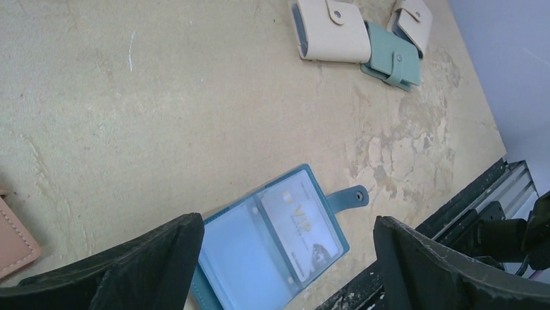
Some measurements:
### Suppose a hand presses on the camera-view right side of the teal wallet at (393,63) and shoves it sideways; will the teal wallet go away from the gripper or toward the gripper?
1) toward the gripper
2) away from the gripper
1

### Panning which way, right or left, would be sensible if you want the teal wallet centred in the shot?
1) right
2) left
1

